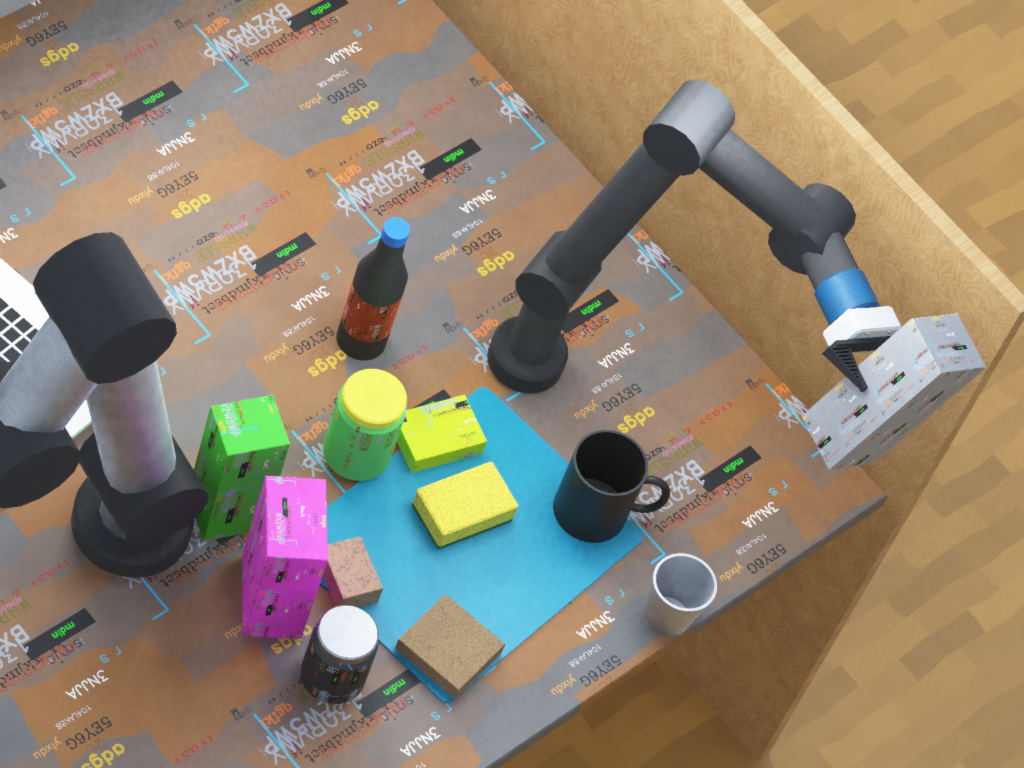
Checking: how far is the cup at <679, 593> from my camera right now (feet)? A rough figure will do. It's 14ft away.
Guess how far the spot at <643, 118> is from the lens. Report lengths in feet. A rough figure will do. 15ft.
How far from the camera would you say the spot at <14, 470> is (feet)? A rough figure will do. Looks like 12ft.
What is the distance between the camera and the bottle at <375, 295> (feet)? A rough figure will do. The bottle at <375, 295> sits about 14ft away.
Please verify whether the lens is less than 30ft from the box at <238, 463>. Yep
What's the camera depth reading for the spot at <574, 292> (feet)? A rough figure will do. Roughly 14ft from the viewpoint.
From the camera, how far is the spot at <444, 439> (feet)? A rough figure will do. About 14ft from the camera.
